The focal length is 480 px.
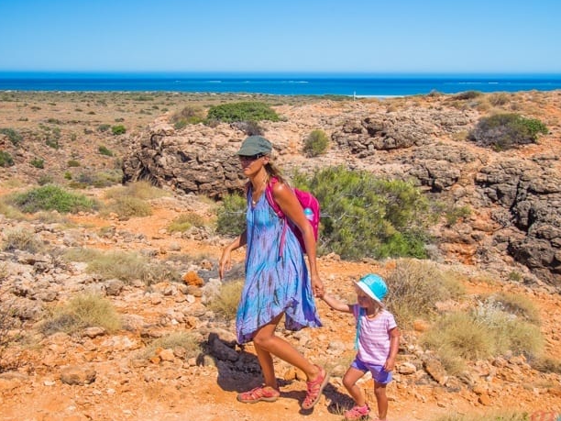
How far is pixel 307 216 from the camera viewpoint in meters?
3.20

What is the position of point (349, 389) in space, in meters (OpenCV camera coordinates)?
(0.47, 1.23, 3.27)

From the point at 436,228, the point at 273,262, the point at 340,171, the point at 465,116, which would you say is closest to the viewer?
the point at 273,262

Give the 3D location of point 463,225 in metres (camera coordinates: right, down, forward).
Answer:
(5.24, 0.42, 13.79)

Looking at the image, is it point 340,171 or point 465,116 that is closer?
point 340,171

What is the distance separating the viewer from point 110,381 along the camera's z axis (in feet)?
12.3

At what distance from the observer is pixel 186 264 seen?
7216mm

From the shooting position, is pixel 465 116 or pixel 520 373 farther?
pixel 465 116

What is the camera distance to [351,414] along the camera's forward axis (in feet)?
10.8

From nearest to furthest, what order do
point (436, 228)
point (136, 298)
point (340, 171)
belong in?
point (136, 298)
point (340, 171)
point (436, 228)

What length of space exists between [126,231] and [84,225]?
1.20m

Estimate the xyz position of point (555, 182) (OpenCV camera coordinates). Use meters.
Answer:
(7.72, -0.77, 13.58)

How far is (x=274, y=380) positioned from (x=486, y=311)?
3.42 metres

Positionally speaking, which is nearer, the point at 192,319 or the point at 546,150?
the point at 192,319

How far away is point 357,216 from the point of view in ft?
32.0

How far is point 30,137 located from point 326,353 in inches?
1099

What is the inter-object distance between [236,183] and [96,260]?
8863 millimetres

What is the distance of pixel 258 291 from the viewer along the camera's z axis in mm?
3189

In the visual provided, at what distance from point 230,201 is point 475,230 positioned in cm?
733

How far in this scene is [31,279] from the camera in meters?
5.76

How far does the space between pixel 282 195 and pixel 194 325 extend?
2.48 m

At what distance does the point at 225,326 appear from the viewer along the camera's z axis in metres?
4.97

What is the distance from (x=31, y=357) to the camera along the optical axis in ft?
13.1
